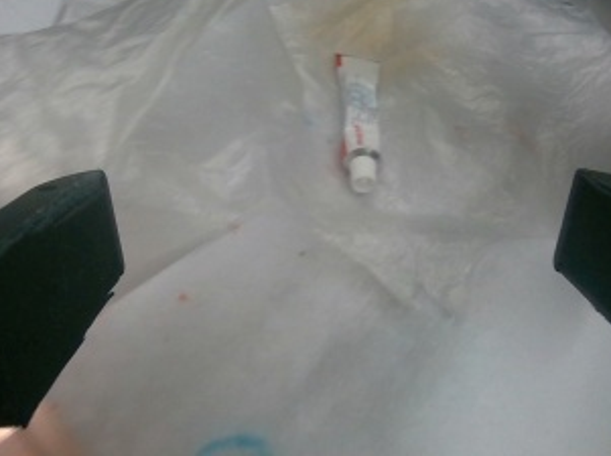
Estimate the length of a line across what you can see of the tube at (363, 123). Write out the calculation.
Real span ~ 2.3 cm
Endpoints: (341, 123), (377, 123)
Span in pixels = 377 - 341 = 36 px
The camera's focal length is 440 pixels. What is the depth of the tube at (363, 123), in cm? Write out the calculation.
Depth = focal length * real span / span in pixels = 440 * 2.3 / 36 = 28.1 cm
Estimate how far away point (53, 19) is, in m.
0.301
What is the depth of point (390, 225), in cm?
23.8
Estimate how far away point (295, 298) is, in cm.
20.5
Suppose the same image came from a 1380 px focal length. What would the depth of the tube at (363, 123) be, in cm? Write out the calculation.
Depth = focal length * real span / span in pixels = 1380 * 2.3 / 36 = 88.2 cm
